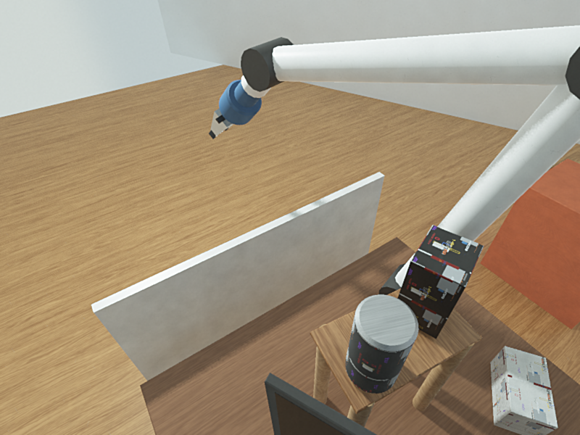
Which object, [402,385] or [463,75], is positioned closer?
[463,75]

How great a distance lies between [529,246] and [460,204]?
1571mm

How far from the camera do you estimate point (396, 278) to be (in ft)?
2.23

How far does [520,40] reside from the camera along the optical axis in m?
0.34

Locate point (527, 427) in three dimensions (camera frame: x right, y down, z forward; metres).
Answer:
(0.410, 0.362, 0.585)

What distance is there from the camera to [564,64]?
0.32m

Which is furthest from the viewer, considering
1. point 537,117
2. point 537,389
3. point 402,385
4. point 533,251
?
point 533,251

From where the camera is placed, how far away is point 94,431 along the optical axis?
1427 mm

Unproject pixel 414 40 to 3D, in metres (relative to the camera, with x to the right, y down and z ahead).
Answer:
(0.152, -0.216, 0.415)

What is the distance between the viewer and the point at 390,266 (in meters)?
0.89

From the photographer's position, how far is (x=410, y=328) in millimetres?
350

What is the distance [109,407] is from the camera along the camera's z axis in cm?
149.4

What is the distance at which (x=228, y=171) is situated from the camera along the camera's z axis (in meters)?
2.77

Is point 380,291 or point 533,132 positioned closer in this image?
point 533,132

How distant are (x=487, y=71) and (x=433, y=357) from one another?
1.166 feet

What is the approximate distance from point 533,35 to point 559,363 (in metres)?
1.83

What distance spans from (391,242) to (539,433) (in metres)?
0.50
